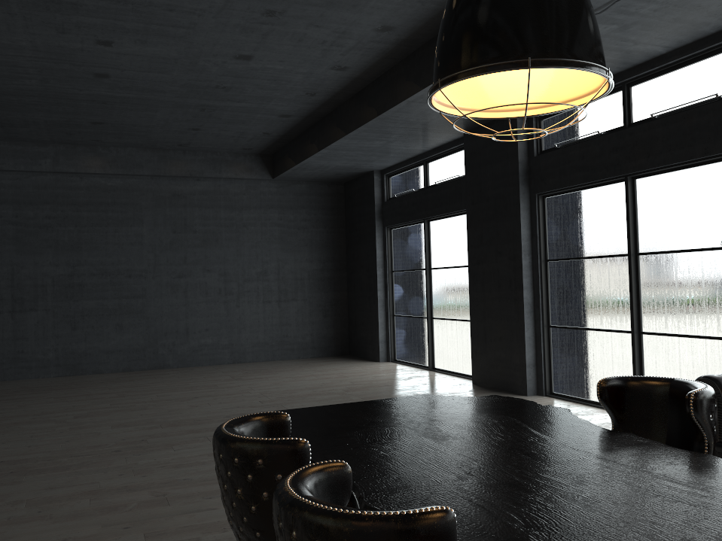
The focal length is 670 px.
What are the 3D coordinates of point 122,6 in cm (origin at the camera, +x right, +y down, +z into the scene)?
(-233, -258, 653)

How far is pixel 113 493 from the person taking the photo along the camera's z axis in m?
5.15

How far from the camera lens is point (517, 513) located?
1.77m

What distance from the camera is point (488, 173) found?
9556 mm

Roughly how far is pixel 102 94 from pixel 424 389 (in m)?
6.21

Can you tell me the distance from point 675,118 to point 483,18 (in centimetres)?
550

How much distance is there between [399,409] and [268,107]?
7.91 m

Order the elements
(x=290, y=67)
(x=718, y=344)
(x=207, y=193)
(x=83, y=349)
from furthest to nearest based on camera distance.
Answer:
(x=207, y=193) > (x=83, y=349) > (x=290, y=67) > (x=718, y=344)

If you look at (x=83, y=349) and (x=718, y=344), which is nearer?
(x=718, y=344)

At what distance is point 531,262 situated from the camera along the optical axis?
8.91 m

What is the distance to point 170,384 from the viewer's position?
1097 centimetres

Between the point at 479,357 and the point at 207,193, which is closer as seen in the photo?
the point at 479,357

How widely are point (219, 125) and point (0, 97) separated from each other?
3.30 m

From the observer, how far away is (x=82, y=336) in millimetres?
12653

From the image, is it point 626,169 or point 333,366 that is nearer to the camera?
point 626,169

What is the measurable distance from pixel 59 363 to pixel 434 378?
7023 mm

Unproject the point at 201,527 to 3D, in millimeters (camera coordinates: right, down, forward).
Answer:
(-1033, 1667, 4344)

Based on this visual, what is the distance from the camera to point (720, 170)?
21.0 ft

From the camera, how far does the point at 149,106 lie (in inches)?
397

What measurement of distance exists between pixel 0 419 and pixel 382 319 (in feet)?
22.9

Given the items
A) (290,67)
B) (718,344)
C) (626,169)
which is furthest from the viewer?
(290,67)

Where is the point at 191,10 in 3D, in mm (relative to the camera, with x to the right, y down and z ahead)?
(-1691, -2601, 6661)

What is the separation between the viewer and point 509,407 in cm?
325
